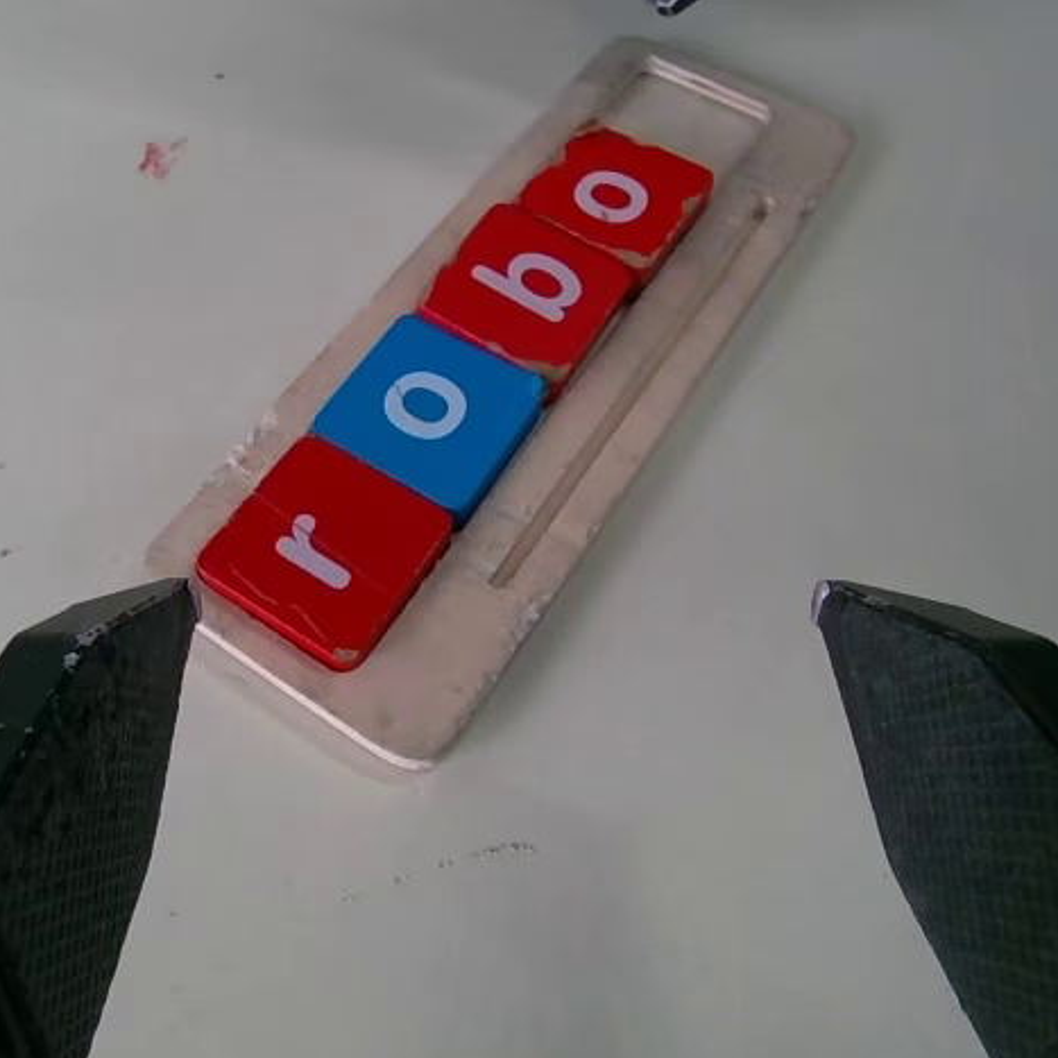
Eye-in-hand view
Looking at the red block seen at (329, 547), how wide is it in centimetres?
3.2 centimetres.

Does the blue block seen at (431, 411) measure wider than 2 centimetres across? Return a boolean.
True

